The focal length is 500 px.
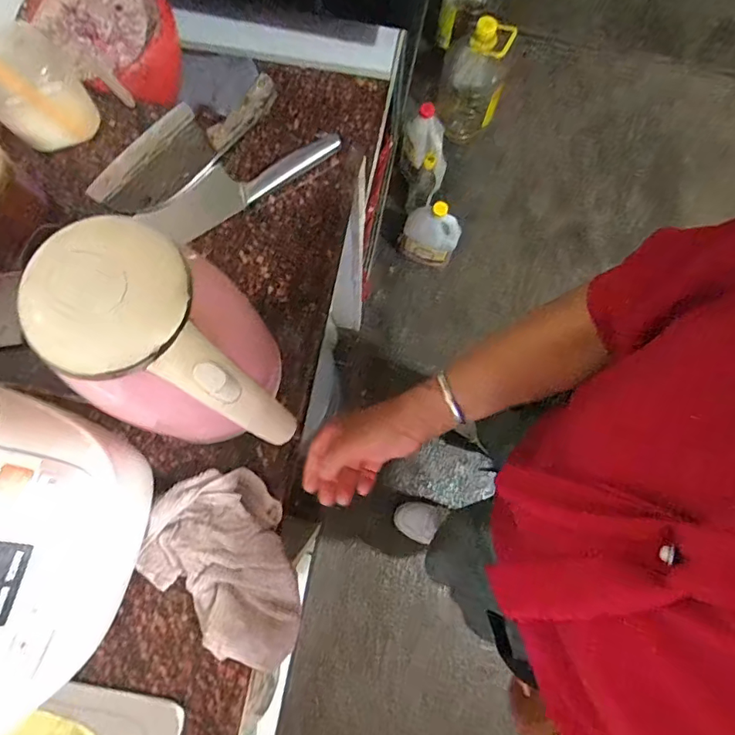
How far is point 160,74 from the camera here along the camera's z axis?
654 millimetres

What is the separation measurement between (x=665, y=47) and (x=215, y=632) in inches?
70.23

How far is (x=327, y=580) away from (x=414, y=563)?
22.2 centimetres

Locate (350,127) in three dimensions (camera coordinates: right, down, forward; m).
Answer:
(-0.027, -0.377, 0.779)

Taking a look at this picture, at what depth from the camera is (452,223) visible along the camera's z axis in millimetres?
1247

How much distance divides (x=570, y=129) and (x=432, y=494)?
1160mm

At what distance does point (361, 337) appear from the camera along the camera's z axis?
1.376 m

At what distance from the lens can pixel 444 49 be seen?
1508mm

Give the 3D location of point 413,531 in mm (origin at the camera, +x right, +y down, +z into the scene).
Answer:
(115, 409, 1237)

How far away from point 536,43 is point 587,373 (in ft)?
4.334

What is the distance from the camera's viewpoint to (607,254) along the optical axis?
4.922 feet

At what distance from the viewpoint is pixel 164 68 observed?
65.9 centimetres

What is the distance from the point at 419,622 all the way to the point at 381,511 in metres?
0.287

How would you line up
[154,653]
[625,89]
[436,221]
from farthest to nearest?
1. [625,89]
2. [436,221]
3. [154,653]

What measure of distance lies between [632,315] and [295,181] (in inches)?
16.19

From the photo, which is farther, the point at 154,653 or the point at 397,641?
the point at 397,641

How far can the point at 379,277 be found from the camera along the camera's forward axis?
1.359 m

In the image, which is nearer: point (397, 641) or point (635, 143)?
point (397, 641)

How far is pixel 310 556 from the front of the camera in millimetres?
1132

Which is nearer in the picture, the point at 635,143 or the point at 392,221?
the point at 392,221

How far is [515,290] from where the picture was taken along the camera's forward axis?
1574 millimetres

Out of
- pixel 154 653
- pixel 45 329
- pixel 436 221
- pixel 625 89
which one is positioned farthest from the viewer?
pixel 625 89

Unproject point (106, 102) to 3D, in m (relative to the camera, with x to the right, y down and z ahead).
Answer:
(-0.324, -0.330, 0.618)
